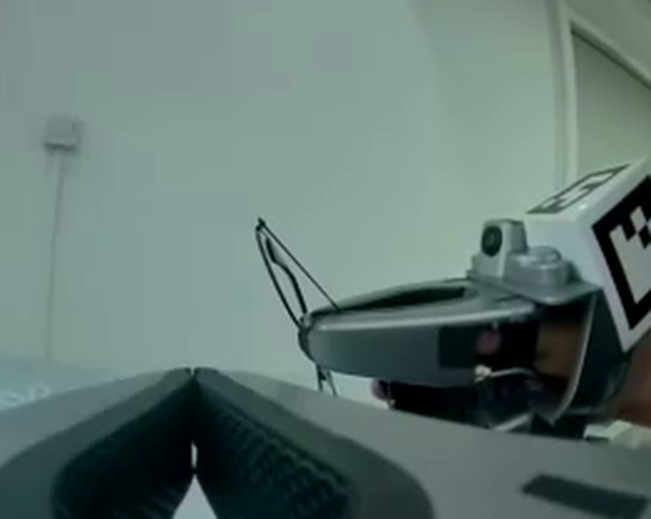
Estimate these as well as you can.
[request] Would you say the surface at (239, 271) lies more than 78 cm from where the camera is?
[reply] yes
